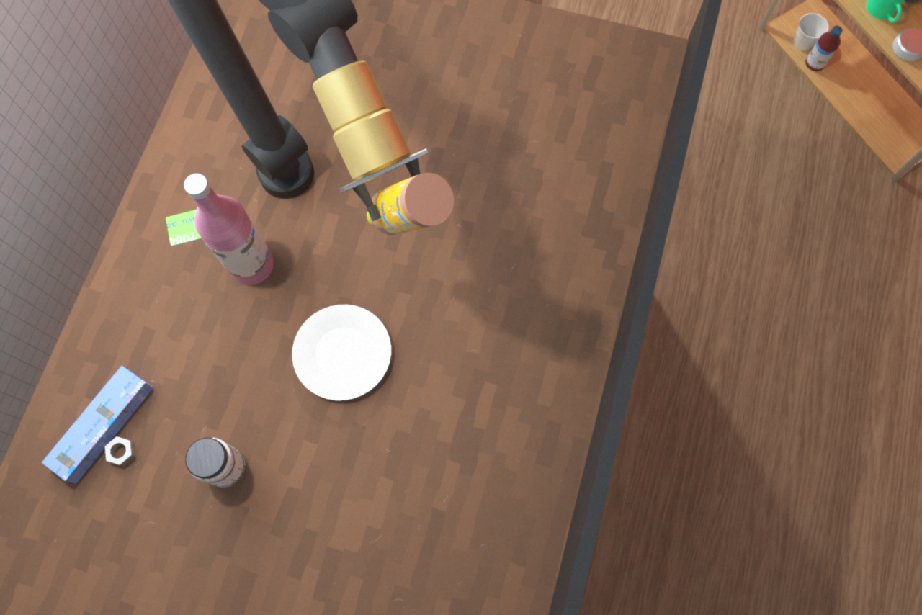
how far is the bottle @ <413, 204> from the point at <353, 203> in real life 51 centimetres
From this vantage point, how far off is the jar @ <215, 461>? 120 centimetres
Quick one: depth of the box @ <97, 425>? 129 centimetres
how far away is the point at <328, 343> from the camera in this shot 136 centimetres
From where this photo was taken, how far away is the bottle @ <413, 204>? 96 centimetres
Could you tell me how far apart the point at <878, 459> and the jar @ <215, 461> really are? 179 centimetres
